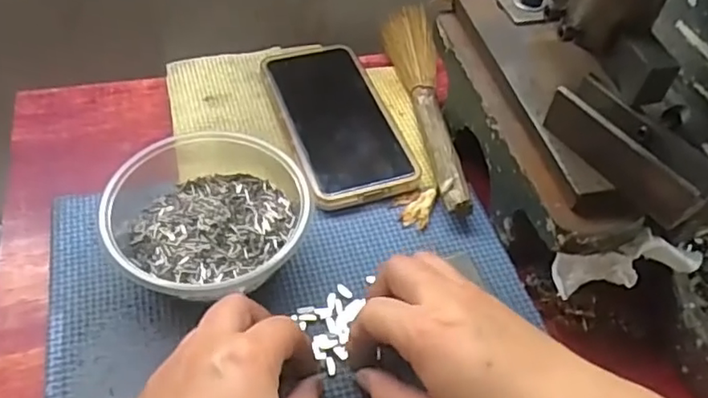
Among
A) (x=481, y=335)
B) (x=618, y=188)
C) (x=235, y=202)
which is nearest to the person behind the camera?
(x=481, y=335)

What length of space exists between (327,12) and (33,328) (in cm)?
44.7

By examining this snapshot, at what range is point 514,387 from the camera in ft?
0.854

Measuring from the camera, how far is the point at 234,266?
35.1 centimetres

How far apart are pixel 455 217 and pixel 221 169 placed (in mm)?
158

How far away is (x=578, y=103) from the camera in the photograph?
32.9 centimetres

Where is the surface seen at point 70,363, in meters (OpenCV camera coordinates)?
(-0.152, 0.088, 0.329)

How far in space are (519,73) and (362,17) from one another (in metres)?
0.319

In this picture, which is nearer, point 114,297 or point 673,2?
point 114,297

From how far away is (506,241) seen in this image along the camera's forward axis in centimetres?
39.7

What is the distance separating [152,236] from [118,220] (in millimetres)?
37

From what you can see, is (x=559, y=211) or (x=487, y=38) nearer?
(x=559, y=211)

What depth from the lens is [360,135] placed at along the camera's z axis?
17.24 inches

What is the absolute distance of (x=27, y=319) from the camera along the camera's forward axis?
1.166 ft

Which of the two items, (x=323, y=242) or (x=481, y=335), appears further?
(x=323, y=242)

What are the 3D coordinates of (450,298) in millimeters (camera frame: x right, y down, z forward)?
(46, 47, 292)

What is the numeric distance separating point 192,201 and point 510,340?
0.210 m

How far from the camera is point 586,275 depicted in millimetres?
360

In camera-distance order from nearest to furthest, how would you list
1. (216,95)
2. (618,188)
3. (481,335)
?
(481,335) < (618,188) < (216,95)

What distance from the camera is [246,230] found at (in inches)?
14.26

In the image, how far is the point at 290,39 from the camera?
2.208 feet

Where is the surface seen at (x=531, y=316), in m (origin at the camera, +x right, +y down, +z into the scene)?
(0.107, 0.070, 0.368)

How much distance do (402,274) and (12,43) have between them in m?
0.564
